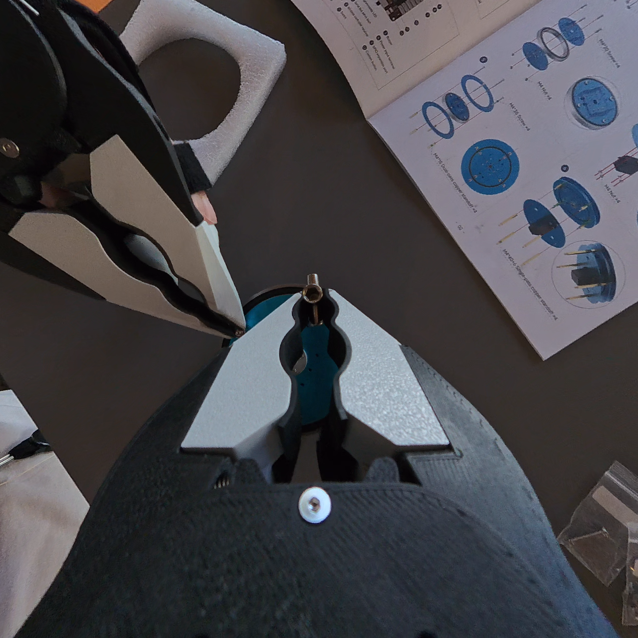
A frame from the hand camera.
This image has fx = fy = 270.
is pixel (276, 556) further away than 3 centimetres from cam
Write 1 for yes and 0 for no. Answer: 1
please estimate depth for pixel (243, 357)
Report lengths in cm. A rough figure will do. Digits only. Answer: 9
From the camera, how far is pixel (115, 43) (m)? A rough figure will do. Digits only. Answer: 0.12
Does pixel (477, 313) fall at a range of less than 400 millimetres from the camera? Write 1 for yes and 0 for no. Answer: 1
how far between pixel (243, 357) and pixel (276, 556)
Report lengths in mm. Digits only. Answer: 57
